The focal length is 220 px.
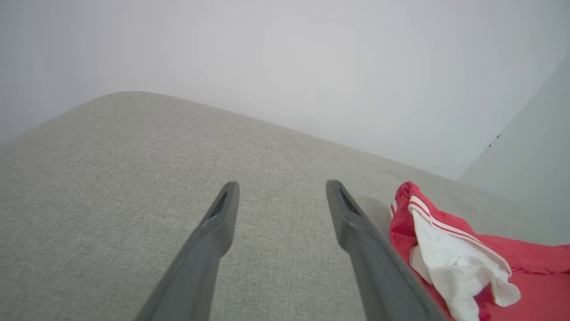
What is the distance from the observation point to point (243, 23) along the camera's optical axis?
515 mm

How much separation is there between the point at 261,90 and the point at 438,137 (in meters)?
0.566

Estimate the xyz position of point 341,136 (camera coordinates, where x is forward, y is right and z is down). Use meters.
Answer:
(0.679, 0.177, -0.057)

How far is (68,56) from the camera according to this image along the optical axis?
1.832 ft

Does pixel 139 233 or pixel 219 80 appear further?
pixel 219 80

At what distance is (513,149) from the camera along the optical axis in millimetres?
686

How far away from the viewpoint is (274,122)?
2.142 feet

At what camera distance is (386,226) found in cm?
27.7

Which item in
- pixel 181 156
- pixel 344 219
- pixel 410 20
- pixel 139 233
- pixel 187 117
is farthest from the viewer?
pixel 410 20

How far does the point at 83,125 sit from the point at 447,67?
2.565 feet

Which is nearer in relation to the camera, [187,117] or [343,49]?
[187,117]

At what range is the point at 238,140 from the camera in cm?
35.4

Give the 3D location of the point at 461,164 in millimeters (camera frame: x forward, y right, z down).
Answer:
(737, 608, 35)

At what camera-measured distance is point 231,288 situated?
17.5cm

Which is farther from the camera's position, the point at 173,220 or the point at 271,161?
the point at 271,161

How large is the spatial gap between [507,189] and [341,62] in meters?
0.770

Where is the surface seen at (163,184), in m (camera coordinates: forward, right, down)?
(0.236, -0.132, 0.032)

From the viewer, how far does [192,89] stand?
604 millimetres

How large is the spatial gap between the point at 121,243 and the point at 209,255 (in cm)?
15.8

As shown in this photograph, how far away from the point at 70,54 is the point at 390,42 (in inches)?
33.00

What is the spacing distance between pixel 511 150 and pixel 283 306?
917 mm

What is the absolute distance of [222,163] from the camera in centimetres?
29.1

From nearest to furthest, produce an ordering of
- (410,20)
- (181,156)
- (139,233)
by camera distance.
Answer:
(139,233) → (181,156) → (410,20)
